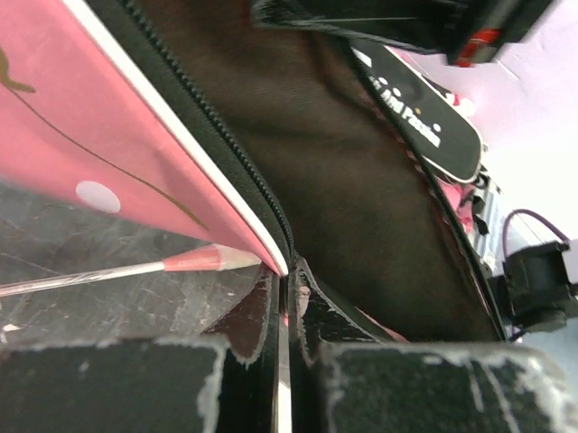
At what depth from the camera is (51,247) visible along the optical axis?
278mm

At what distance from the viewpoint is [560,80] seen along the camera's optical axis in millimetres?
572

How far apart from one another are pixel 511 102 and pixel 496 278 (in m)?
0.31

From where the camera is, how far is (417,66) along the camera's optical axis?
646 millimetres

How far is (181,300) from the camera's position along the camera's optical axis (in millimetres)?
316

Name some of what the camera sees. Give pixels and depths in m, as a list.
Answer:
- black cover [434,126]: 0.537 m
- thin pink racket [82,275]: 0.282 m

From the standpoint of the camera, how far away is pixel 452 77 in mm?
633

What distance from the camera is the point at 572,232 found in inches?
28.59

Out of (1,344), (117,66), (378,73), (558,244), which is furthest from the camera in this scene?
(378,73)

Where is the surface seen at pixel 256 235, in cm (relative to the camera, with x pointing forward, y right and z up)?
(10.6, -0.9, -0.5)

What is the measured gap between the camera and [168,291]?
0.31 metres

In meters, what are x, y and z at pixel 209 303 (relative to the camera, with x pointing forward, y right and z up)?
(0.328, -0.067, -0.073)

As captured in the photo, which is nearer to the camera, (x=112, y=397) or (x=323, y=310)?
(x=112, y=397)

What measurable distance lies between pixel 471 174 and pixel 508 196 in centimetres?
23.4

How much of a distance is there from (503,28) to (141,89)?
13.3cm

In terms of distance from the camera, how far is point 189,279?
327mm

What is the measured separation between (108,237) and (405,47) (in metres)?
0.25

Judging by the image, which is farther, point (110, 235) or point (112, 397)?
point (110, 235)
